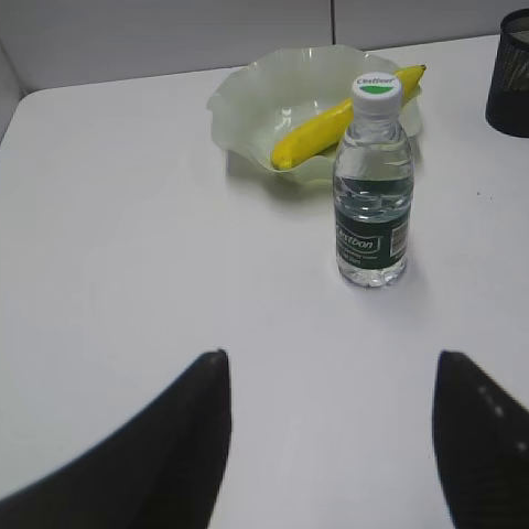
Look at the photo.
1. tcp to the bottle along the approach axis, how far
Report lengths in cm. No need to be exact.
25 cm
2. Do I correct left or right to get aligned with the bottle?
right
3. please estimate depth for the banana
Report lengths in cm. No need to be exact.
54 cm
